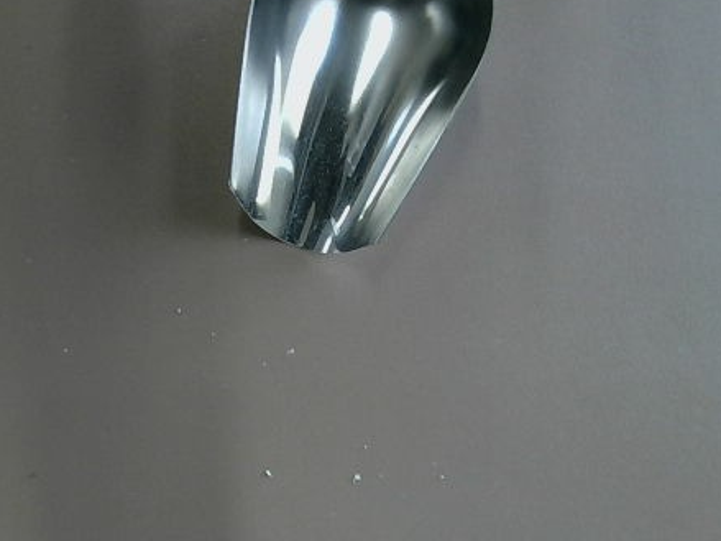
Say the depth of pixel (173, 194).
Roughly 33.9 cm.
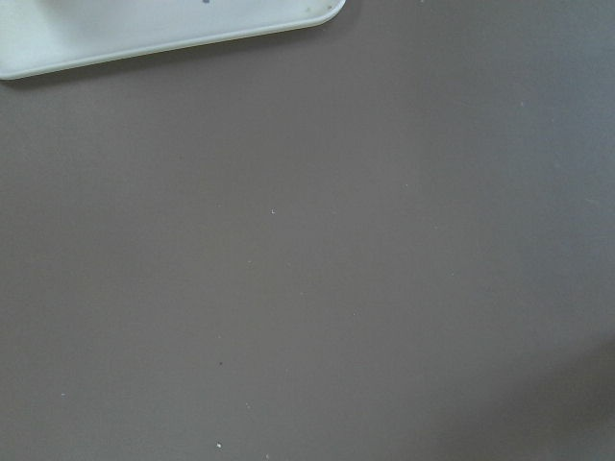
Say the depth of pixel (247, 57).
Roughly 35.3 cm.
